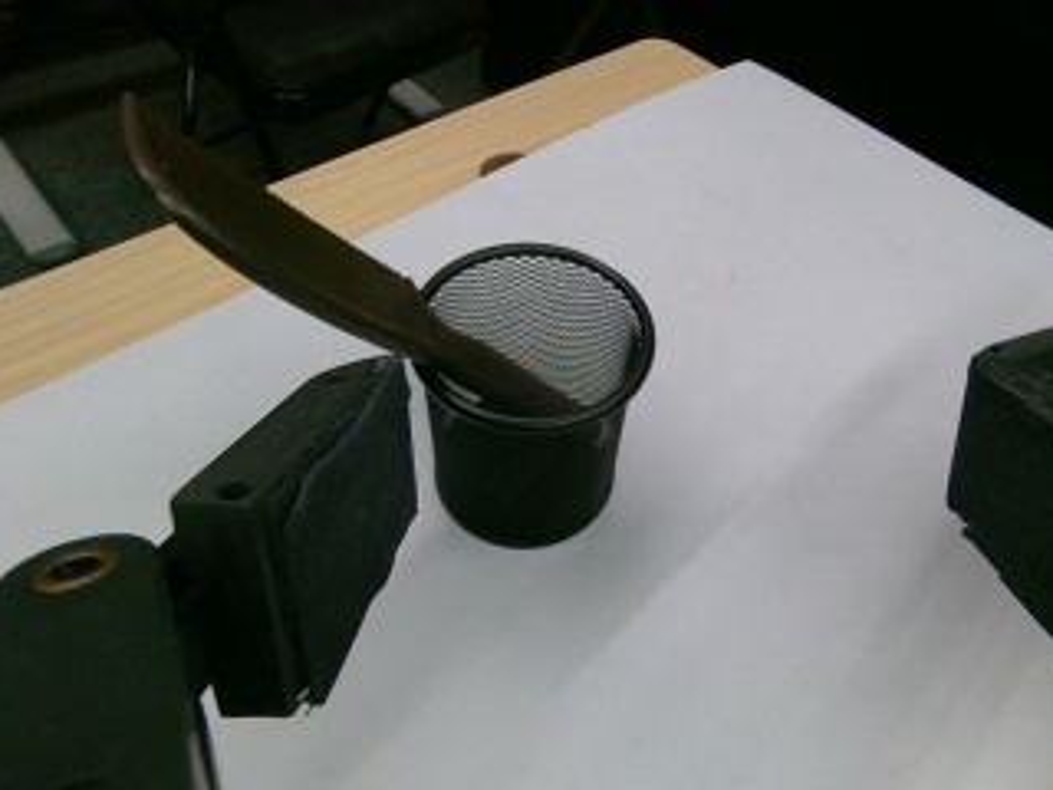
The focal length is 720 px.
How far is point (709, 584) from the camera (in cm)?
31.6
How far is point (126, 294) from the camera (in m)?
0.393
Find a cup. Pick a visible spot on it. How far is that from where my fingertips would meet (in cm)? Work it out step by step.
Where the fingertips would meet: at (701, 408), depth ≈ 11.2 cm
Cup: at (528, 297), depth ≈ 29.9 cm
Ahead = object depth - fingertip depth = 29.9 - 11.2 = 18.7 cm
Right of the fingertips ≈ -5.6 cm
Down from the fingertips ≈ -4.3 cm
Total distance = √(ahead² + right² + down²) = √(18.7² + (-5.6)² + (-4.3)²) = 20.0 cm
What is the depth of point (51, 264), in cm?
117.2
